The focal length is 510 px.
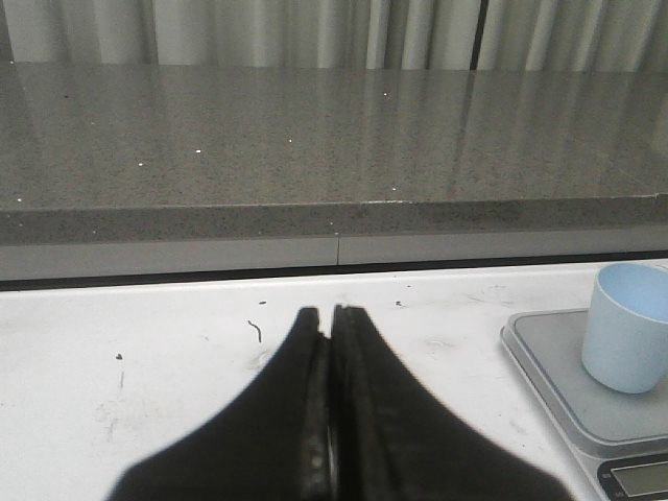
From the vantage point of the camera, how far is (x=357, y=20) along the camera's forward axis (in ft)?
3.631

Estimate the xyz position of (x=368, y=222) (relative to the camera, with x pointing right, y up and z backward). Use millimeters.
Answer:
(38, 5, -568)

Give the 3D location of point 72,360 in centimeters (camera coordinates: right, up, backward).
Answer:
(-23.6, -12.0, -46.5)

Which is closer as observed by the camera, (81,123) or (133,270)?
(133,270)

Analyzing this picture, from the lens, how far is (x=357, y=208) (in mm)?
556

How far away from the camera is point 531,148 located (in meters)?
0.725

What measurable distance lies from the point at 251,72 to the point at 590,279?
0.759 metres

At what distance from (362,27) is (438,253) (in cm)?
68.4

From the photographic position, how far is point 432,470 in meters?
0.061

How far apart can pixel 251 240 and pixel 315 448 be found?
1.643 feet

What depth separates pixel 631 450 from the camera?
371 mm

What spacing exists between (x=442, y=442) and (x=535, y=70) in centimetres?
126.4

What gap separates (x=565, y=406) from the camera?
1.295ft

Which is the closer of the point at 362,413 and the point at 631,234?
the point at 362,413

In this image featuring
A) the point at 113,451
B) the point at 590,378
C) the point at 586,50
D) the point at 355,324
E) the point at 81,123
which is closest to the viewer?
the point at 355,324

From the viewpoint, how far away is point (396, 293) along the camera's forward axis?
0.571 meters

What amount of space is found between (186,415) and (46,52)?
36.64 inches

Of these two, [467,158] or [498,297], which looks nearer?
[498,297]

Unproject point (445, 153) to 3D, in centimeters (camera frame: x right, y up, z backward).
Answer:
(14.9, 9.9, -69.1)

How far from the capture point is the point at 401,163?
0.658 m

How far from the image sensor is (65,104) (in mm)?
809

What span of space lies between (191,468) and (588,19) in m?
1.326

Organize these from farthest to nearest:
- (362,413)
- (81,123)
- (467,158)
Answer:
(81,123) → (467,158) → (362,413)
